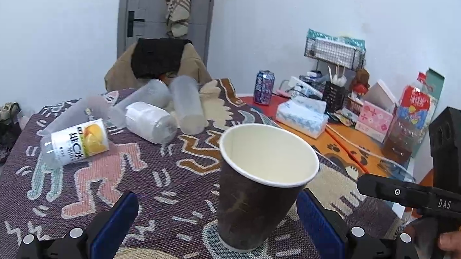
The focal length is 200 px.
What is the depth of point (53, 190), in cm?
23.1
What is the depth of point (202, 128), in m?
0.437
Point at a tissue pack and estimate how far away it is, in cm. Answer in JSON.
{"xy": [306, 120], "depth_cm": 49.6}
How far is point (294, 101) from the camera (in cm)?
54.1
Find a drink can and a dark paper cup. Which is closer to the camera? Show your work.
Drink can: pixel (265, 78), depth ≈ 63.0 cm
Dark paper cup: pixel (267, 164), depth ≈ 20.2 cm
Compare the depths: 20.2 < 63.0
Closer to the camera: dark paper cup
